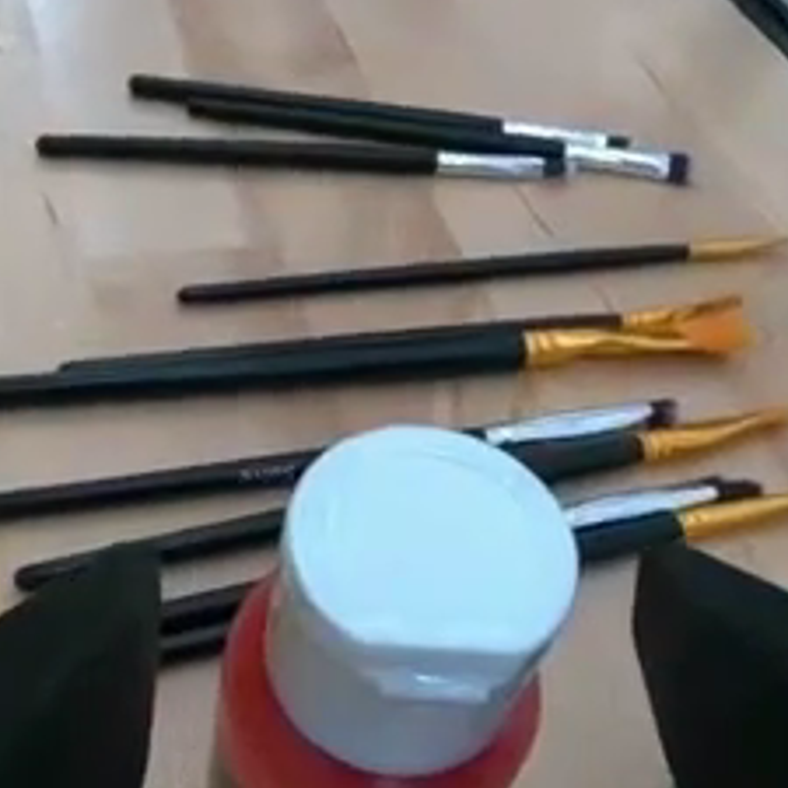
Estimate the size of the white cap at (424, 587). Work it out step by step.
True span ≈ 3.2 cm
Endpoints: (394, 772), (451, 433)
Span in pixels = √((451 - 394)² + (772 - 433)²) = 344 px
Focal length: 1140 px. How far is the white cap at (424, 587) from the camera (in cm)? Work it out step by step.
Distance from the camera = focal length · true span / span in pixels = 1140 · 3.2 / 344 = 10.6 cm
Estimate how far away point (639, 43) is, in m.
0.369
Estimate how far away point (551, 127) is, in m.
0.329
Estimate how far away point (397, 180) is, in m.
0.303
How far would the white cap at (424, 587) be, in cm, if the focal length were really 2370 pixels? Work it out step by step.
Distance from the camera = focal length · true span / span in pixels = 2370 · 3.2 / 344 = 22.0 cm
